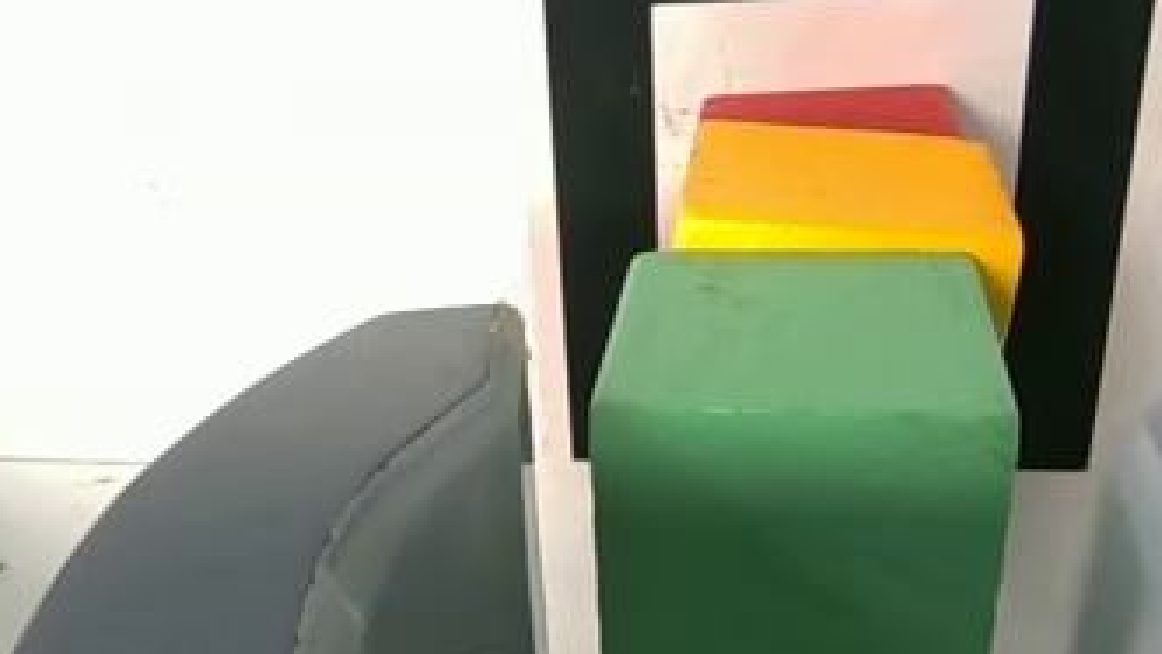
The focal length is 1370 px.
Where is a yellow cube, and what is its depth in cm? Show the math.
Pixel: (771, 183)
Edges: (691, 158), (1018, 246)
Size in pixels = √((1018 − 691)² + (246 − 158)²) = 339 px
True size ≈ 4.5 cm
Distance from the camera = focal length × true size ÷ size in pixels = 1370 × 4.5 ÷ 339 = 18.2 cm
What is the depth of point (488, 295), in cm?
26.0
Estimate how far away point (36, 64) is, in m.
0.254
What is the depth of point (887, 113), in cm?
22.4
